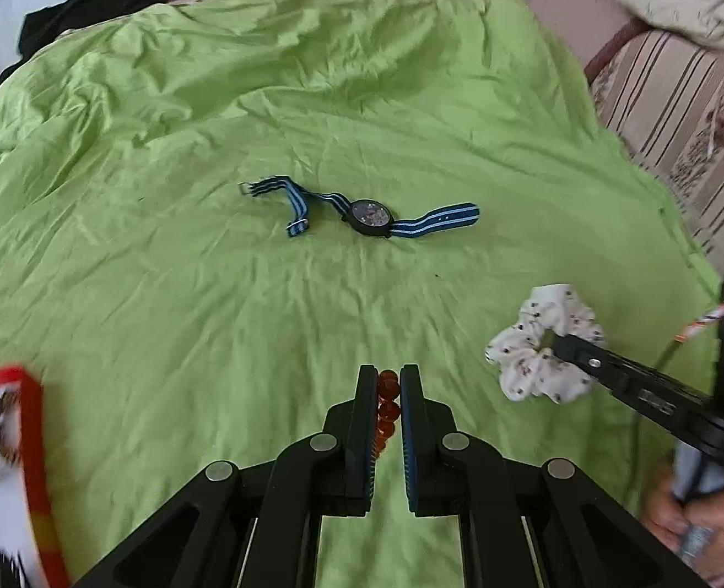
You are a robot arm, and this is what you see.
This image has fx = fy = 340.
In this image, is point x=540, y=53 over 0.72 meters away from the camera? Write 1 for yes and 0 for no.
0
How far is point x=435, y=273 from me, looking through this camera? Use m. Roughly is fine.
~0.28 meters
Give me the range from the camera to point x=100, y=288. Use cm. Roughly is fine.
~23 centimeters
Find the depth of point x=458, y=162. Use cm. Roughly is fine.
~37 centimeters
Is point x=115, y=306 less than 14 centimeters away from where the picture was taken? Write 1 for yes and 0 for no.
0
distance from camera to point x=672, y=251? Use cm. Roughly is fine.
~31 centimeters
